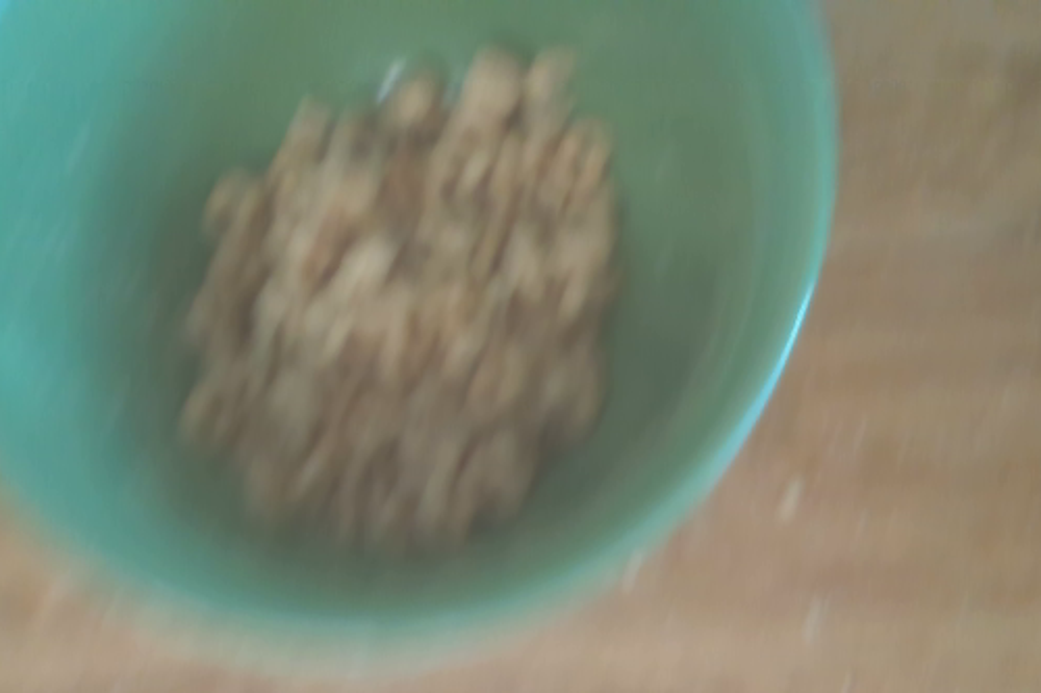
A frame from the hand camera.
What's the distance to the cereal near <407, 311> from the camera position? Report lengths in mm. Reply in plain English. In camera coordinates, the cereal near <407, 311> has a depth of 250 millimeters.
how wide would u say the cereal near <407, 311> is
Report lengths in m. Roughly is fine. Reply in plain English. A gripper closing on the cereal near <407, 311> needs an opening of about 0.08 meters.
